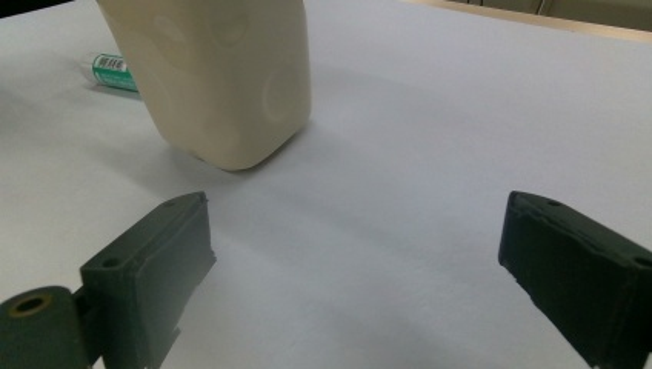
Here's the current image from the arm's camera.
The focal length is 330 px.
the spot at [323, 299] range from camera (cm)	14.0
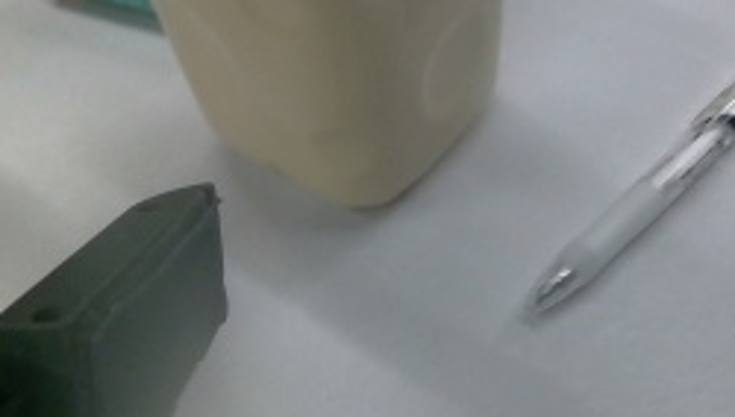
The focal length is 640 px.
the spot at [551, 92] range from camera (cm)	22.1
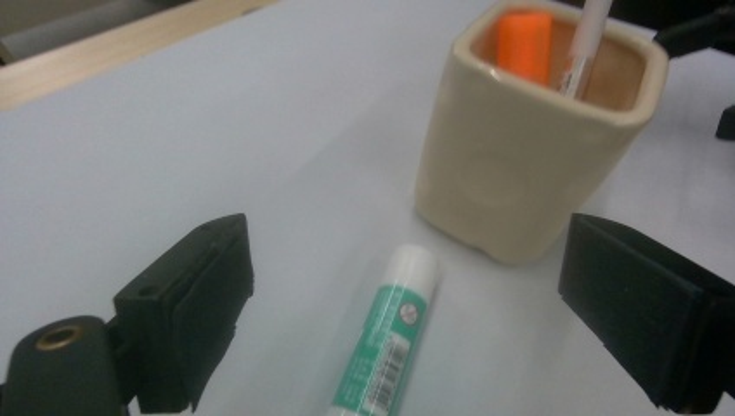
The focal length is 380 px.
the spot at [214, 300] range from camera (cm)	7.4
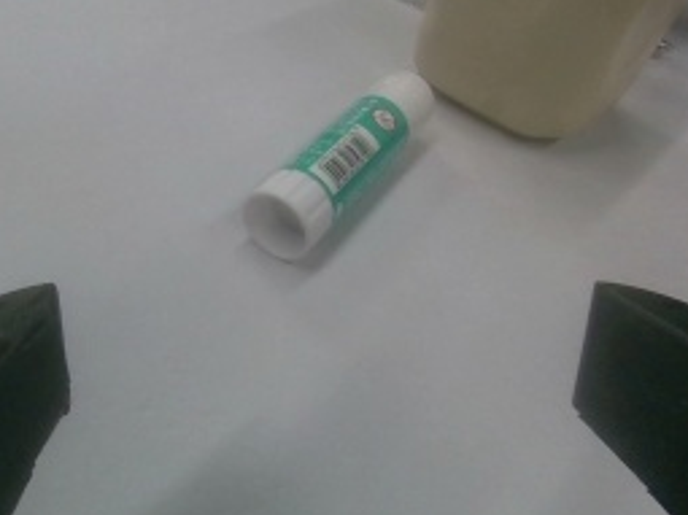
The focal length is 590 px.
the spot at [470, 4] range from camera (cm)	23.5
